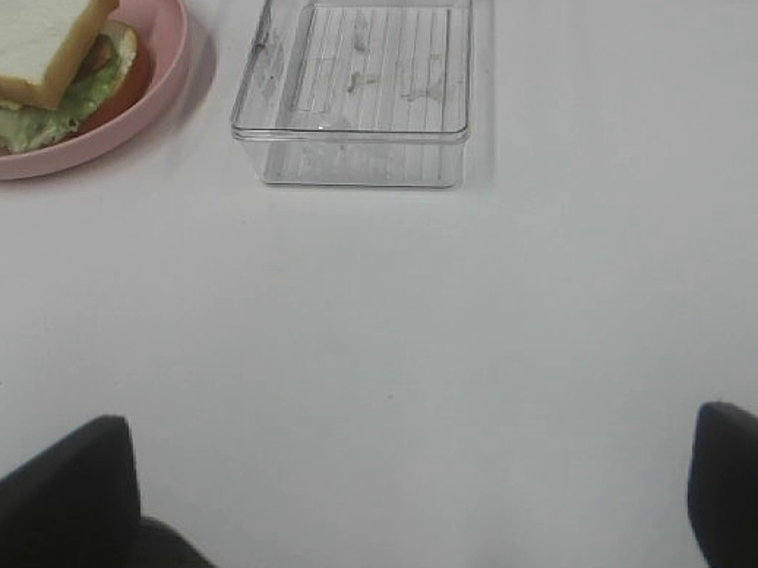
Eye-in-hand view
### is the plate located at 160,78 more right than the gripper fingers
no

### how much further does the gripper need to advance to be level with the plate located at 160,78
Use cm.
The fingertips would draw even with the plate located at 160,78 after a forward move of 39.8 cm.

